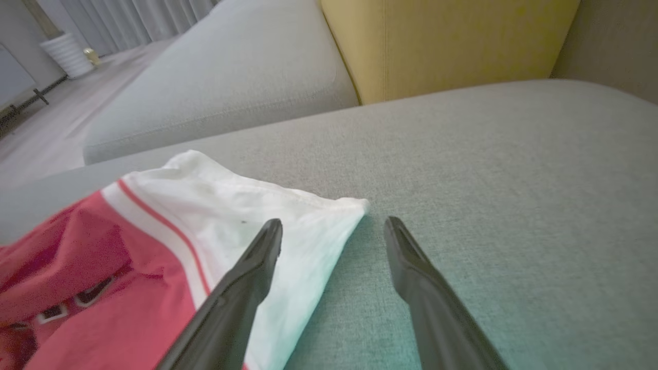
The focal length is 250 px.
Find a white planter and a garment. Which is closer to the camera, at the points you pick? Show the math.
White planter: pixel (62, 48), depth ≈ 231.4 cm
Garment: pixel (110, 274), depth ≈ 15.3 cm
Compare the depths: 15.3 < 231.4
Closer: garment
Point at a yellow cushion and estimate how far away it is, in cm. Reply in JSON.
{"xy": [421, 47], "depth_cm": 34.9}
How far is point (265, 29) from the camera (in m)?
0.665
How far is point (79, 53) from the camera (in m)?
2.441
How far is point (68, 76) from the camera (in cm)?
252.9
